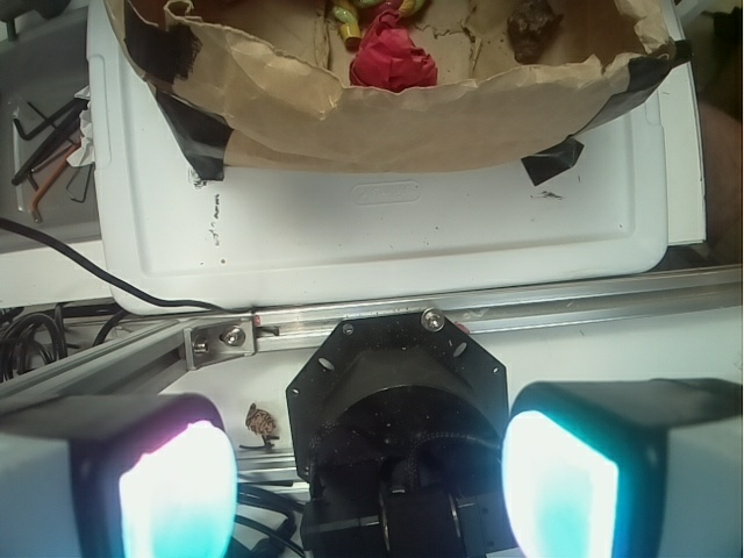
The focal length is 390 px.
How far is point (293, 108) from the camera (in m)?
0.145
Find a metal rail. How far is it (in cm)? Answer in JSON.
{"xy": [582, 302], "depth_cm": 27.5}
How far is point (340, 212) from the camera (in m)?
0.284
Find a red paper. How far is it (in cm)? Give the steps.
Pixel: (393, 58)
Endpoints: (350, 79), (412, 42)
Apparent span = √((412 - 350)² + (79 - 42)²) = 72 px
True span ≈ 4.4 cm
Depth = focal length · true span / apparent span = 390 · 4.4 / 72 = 23.8 cm
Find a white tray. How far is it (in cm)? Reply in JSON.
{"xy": [407, 233], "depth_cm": 28.2}
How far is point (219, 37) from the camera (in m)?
0.133
